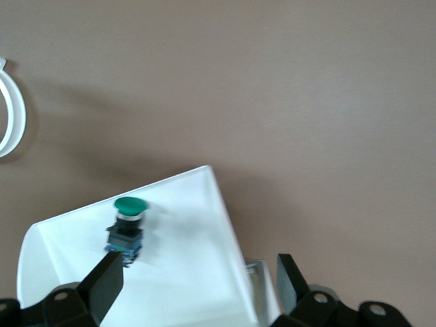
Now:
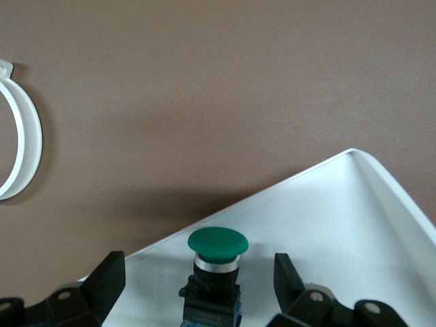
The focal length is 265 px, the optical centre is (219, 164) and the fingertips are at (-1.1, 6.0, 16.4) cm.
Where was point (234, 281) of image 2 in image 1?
[138, 225]
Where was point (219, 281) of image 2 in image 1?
[129, 224]
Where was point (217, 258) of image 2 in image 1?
[129, 213]
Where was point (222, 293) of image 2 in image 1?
[130, 230]
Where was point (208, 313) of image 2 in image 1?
[121, 240]
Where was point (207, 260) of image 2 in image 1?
[123, 214]
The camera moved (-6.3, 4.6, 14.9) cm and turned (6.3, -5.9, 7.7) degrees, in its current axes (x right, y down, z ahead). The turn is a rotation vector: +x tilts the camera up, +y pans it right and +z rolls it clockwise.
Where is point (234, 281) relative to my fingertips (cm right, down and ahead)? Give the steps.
Match in image 1: (138, 225)
Lens distortion: small
Without the rotation = (138, 225) rotated by (-6.3, 5.9, -7.7) degrees = (176, 263)
Shift in x = 176 - 234 = -58 px
Pixels from centre = 176 - 219 = -43 px
Depth = (focal length * move right - pixels from centre * move ahead) / shift = (265 * (-6.3) - (-43) * 14.9) / (-58) = (-1669.5 - (-640.7)) / (-58) = -1028.8 / (-58) = 17.7 cm
Right of the camera = (x - centre x) * depth / focal length = (234 - 219) * 17.7 / 265 = 1.0 cm
Down from the camera = (y - centre y) * depth / focal length = (281 - 164) * 17.7 / 265 = 7.8 cm
From the fingertips = (right, down, depth) - fingertips = (1.0, 7.8, 17.7) - (-1.1, 6.0, 16.4) = (2.1, 1.8, 1.3) cm
Between the fingers? no
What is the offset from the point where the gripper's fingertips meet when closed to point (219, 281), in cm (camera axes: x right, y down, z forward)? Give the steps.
Match in image 1: (129, 224)
Lens distortion: small
Without the rotation = (129, 224) rotated by (-6.3, 5.9, -7.7) degrees = (167, 263)
Shift in x = 167 - 219 = -52 px
Pixels from centre = 167 - 219 = -52 px
Depth = (focal length * move right - pixels from centre * move ahead) / shift = (265 * (-6.3) - (-52) * 14.9) / (-52) = (-1669.5 - (-774.8)) / (-52) = -894.7 / (-52) = 17.2 cm
Right of the camera = (x - centre x) * depth / focal length = (219 - 219) * 17.2 / 265 = 0.0 cm
Down from the camera = (y - centre y) * depth / focal length = (281 - 164) * 17.2 / 265 = 7.6 cm
From the fingertips = (right, down, depth) - fingertips = (0.0, 7.6, 17.2) - (-1.1, 6.0, 16.4) = (1.1, 1.6, 0.8) cm
Between the fingers? maybe
